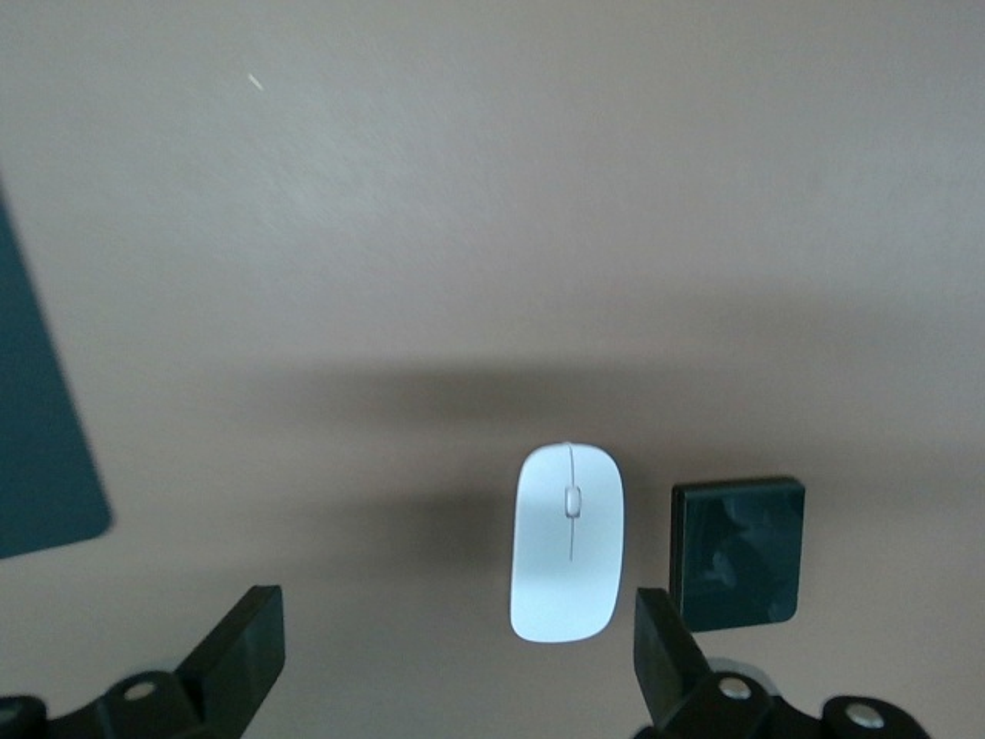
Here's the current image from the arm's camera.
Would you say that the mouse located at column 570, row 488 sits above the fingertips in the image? yes
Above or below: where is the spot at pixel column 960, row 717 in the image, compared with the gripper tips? below
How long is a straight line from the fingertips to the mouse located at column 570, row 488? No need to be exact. 15 cm
